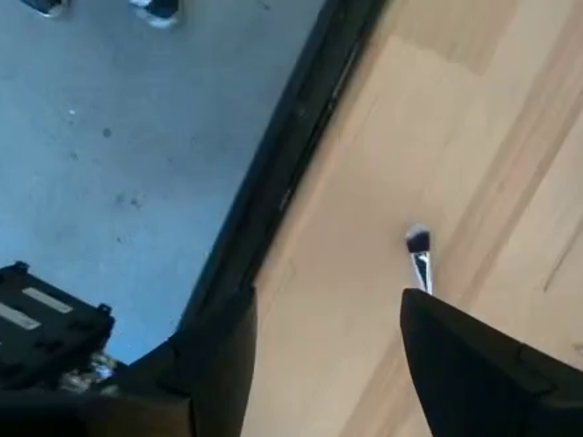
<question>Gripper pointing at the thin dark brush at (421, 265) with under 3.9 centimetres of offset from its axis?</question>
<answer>no</answer>
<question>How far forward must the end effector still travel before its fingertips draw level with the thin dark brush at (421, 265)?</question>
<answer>9.0 centimetres</answer>
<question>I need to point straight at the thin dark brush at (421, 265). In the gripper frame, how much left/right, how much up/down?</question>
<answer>5.0 centimetres right / 3.0 centimetres down</answer>
